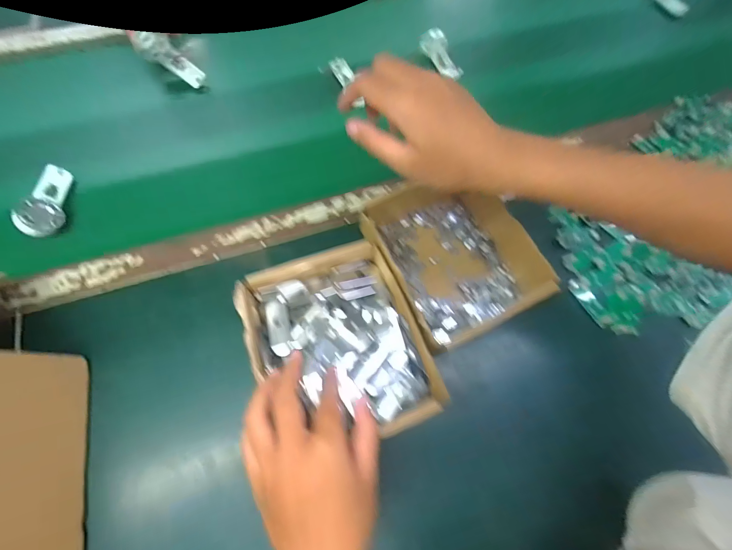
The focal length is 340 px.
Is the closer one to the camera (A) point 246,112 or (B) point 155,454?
(B) point 155,454

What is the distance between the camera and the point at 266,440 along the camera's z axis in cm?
24.1

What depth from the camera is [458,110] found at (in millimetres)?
245

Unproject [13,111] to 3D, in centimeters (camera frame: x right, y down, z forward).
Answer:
(-65.4, -30.4, 63.8)

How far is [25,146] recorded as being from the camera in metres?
0.682

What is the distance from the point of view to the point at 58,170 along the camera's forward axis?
1.350ft

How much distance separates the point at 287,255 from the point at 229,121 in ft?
2.104

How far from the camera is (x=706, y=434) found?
271 mm

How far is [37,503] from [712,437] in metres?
0.536

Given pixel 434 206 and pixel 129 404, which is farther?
pixel 434 206

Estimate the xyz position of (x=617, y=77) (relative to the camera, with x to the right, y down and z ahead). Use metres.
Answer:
(0.521, -0.408, 0.711)

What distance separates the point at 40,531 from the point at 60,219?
30.8 cm

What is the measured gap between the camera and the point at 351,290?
34.8cm

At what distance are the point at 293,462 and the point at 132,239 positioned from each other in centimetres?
87.2

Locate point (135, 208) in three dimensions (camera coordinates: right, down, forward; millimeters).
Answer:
(-582, -168, 866)

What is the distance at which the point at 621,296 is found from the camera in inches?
14.81

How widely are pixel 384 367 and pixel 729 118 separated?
0.590 meters

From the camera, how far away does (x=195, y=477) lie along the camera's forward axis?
0.982 feet

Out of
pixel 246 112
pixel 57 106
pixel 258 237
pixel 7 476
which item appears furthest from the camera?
pixel 246 112

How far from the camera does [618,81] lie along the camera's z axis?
71.6 centimetres

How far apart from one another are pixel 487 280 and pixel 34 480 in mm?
444

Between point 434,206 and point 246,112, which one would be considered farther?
point 246,112

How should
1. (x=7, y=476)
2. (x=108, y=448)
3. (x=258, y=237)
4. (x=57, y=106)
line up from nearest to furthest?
(x=7, y=476)
(x=108, y=448)
(x=258, y=237)
(x=57, y=106)
